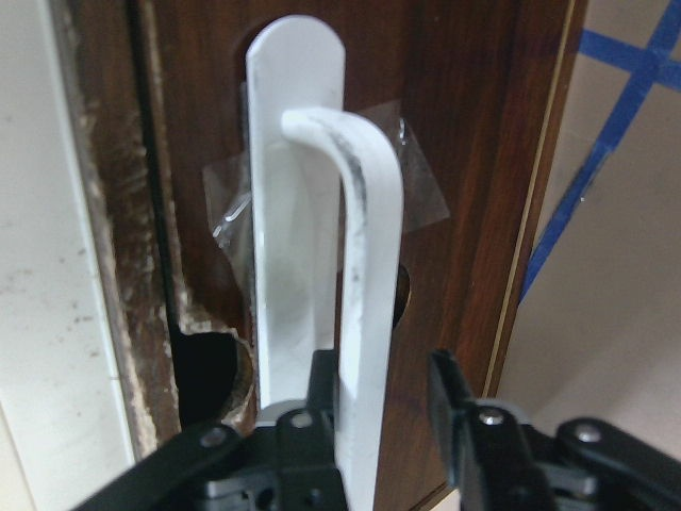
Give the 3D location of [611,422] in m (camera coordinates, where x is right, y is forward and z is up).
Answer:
(0.135, 0.255, -0.086)

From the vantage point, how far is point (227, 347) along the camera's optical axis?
156 millimetres

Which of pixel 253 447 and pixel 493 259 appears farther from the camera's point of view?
pixel 493 259

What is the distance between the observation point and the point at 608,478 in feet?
0.309

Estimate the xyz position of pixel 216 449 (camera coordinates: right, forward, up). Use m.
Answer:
(-0.026, 0.099, -0.039)

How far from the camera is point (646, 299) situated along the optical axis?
0.226 m

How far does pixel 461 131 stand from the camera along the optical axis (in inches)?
7.32

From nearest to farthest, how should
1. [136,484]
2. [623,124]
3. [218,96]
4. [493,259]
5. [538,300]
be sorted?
[136,484] < [218,96] < [623,124] < [493,259] < [538,300]

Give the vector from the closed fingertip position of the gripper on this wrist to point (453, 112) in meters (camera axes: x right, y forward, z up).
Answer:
(0.026, 0.019, 0.089)

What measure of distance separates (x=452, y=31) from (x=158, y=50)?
9.9cm

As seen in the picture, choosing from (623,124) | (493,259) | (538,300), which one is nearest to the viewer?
(623,124)

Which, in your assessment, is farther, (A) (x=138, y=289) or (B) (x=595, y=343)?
(B) (x=595, y=343)

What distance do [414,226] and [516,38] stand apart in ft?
0.284

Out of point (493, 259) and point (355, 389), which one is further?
point (493, 259)

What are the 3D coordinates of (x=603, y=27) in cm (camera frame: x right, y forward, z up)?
(10.7, 20.9, 9.6)

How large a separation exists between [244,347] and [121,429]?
0.041 metres

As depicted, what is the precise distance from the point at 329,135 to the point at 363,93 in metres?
0.044

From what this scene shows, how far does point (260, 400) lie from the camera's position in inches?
6.19

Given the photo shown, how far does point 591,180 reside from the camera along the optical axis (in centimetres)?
23.0

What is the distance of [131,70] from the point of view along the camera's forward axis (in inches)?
4.06

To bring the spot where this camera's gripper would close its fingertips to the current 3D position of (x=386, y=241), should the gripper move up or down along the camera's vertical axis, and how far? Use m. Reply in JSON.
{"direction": "up", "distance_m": 0.042}

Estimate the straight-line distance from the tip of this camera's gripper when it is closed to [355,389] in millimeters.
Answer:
36

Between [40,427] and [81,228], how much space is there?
0.181ft

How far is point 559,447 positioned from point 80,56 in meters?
0.126

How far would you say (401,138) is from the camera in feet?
0.528

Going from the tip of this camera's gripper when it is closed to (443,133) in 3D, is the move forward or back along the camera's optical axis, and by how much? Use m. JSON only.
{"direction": "forward", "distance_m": 0.020}

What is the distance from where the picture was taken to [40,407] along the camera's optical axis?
126mm
